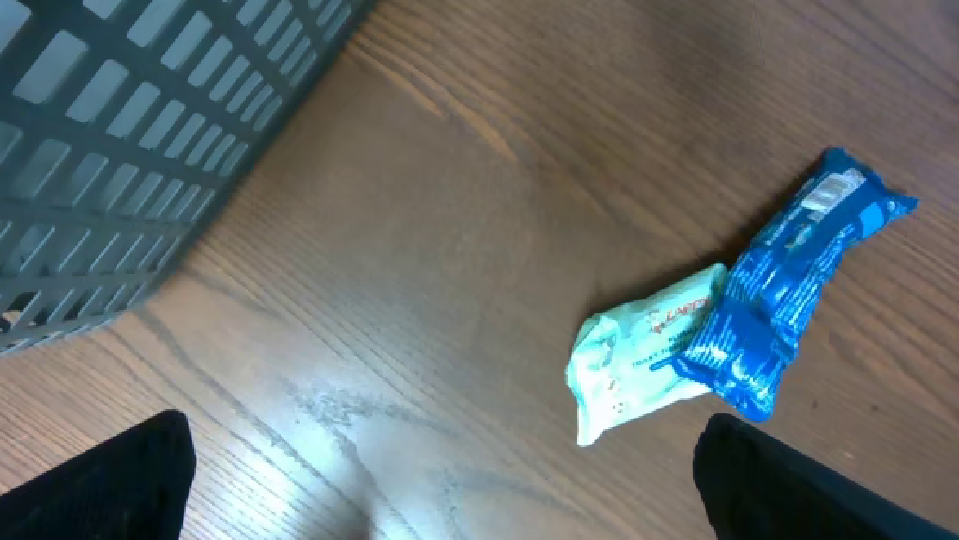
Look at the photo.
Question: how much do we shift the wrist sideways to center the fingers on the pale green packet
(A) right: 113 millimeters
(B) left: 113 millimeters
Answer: (A)

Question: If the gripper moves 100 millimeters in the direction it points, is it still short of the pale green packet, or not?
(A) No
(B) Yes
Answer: (B)

